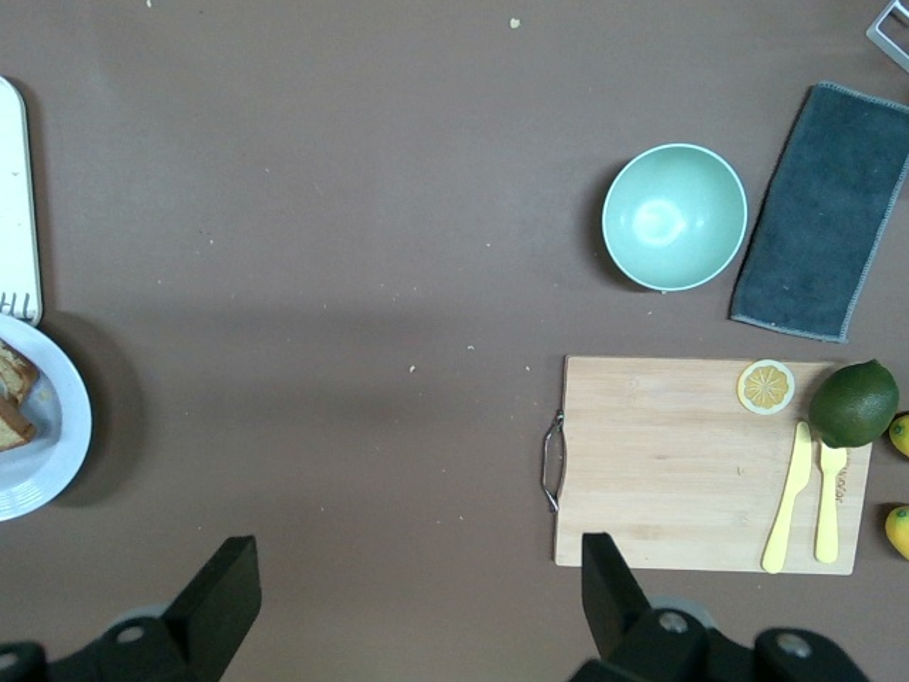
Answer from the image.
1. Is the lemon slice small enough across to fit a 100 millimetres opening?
Yes.
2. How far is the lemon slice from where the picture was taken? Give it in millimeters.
Looking through the camera, the lemon slice is about 568 millimetres away.
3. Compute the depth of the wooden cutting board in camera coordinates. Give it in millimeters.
The camera is separated from the wooden cutting board by 588 millimetres.
